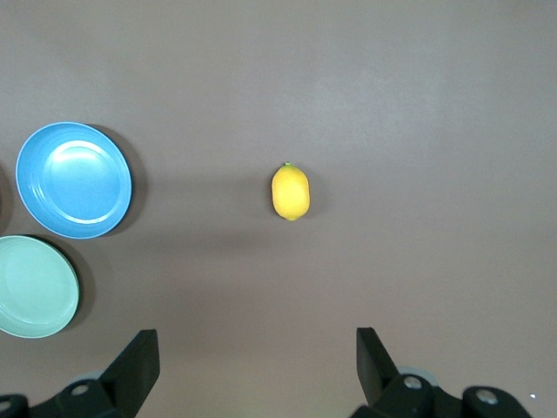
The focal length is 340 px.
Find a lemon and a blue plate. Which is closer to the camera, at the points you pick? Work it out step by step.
Lemon: at (291, 185), depth: about 50.5 cm
Blue plate: at (72, 171), depth: about 57.9 cm
Depths: 50.5 < 57.9
Closer: lemon
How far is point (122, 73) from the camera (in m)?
0.55
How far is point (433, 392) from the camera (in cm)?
10.0
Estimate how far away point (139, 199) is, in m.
0.59
